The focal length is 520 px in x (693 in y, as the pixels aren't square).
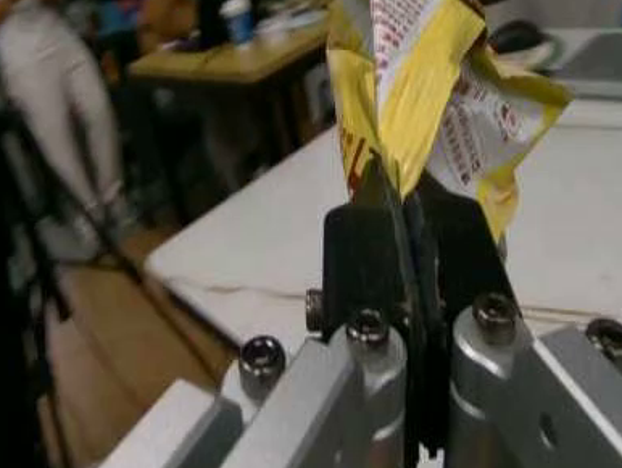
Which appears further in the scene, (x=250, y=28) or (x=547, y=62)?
(x=250, y=28)

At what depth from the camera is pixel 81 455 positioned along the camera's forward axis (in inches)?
70.67

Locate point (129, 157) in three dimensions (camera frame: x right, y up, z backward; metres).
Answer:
(-1.124, 0.362, -3.312)

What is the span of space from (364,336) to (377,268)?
1.7 centimetres

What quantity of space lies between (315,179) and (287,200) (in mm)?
52

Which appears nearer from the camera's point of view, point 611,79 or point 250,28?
point 611,79

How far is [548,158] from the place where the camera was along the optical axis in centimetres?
63.5

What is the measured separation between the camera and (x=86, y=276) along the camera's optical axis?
2864mm

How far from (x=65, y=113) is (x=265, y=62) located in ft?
6.239

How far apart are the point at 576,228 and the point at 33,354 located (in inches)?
49.28

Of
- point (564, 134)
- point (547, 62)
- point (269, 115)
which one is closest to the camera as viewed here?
point (564, 134)

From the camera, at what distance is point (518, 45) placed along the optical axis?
95.1 centimetres

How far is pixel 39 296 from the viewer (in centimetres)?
132.3

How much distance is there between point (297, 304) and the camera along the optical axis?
56.9 cm

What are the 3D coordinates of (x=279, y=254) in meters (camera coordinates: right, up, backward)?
(-0.038, -0.018, -0.658)

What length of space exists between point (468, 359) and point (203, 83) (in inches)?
71.86

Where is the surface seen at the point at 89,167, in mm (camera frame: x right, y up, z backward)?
(-1337, 308, -3231)

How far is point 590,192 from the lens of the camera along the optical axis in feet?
1.821

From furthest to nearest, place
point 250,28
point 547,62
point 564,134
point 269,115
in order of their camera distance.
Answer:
point 250,28, point 269,115, point 547,62, point 564,134

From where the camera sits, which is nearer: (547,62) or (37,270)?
(547,62)

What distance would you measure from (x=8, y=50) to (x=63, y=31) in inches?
11.90

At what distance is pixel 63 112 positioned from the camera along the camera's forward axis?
3.034 meters

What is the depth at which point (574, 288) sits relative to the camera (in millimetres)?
458
